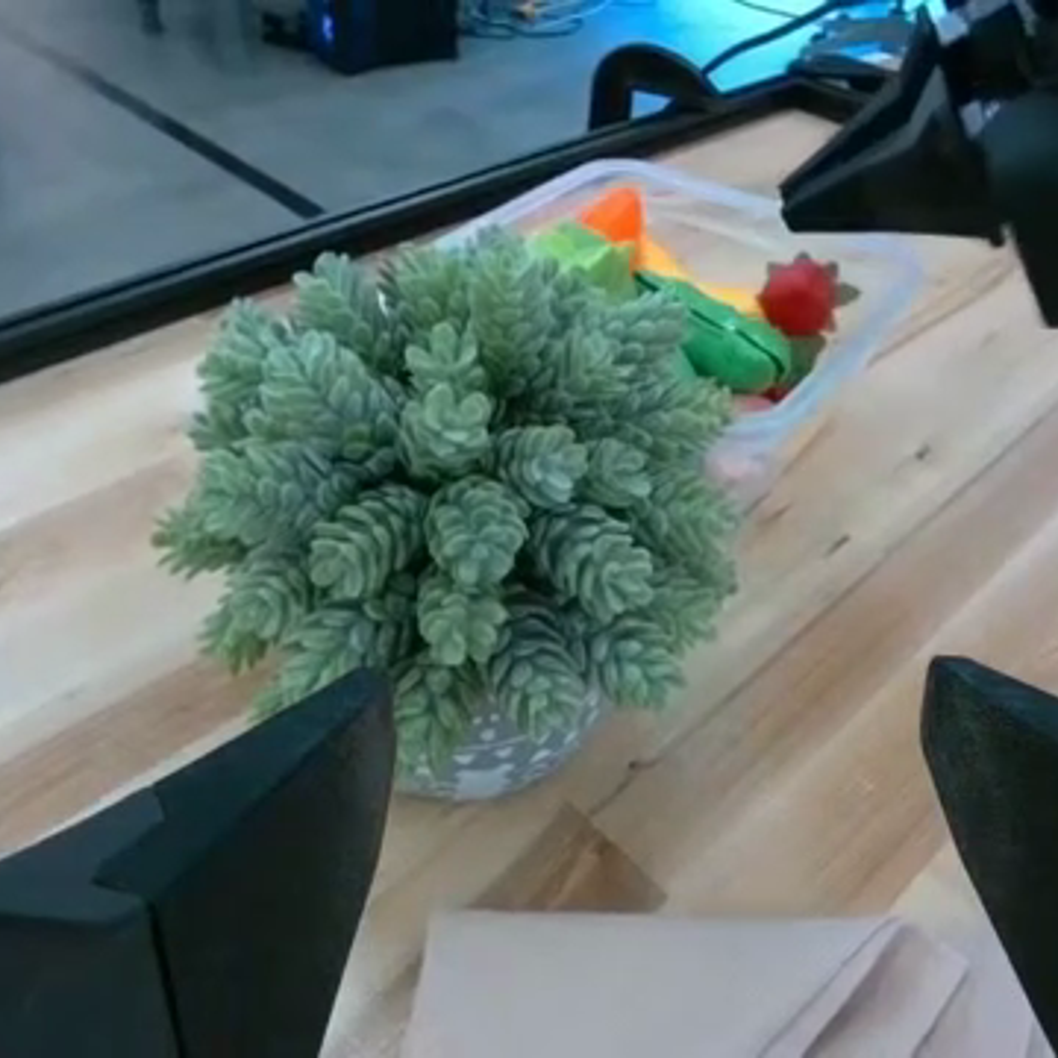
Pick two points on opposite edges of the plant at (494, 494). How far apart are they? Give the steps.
Real span ~ 13.7 cm
Edges: (157, 543), (701, 464)
Span in the image = sqrt((701 - 157)**2 + (543 - 464)**2) = 550 px
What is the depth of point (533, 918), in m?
0.23
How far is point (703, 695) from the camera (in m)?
0.31
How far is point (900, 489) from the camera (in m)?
0.40
